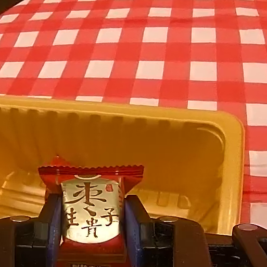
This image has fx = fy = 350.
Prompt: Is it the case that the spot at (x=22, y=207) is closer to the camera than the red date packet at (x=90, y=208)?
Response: nope

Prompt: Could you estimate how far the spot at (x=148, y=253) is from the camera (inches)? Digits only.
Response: 3.8

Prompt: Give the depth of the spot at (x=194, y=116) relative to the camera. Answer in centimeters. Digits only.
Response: 23.7

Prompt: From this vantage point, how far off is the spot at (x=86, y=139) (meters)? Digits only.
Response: 0.263

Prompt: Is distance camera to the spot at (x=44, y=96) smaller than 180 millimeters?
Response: nope

